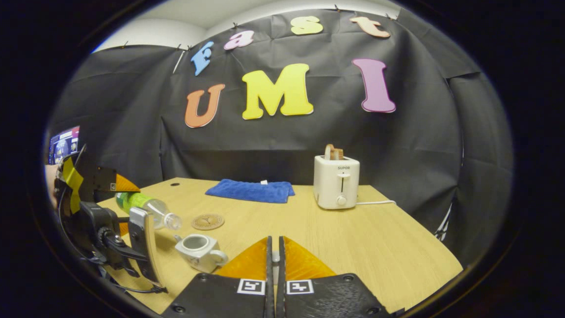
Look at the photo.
The z-distance from the camera to pixel (x=174, y=247) is 21.6 centimeters.
Compared with pixel (x=347, y=132), pixel (x=246, y=159) is farther from the lens by 17.0 centimeters.
Pixel (x=412, y=187) appears at a camera distance of 50.0 centimeters.
The distance from the camera to pixel (x=238, y=61) is 77.8 centimeters.
Pixel (x=228, y=133) sits 79.8 centimeters from the camera.
Seen from the camera, pixel (x=260, y=175) lies at a depth of 76.3 centimeters.
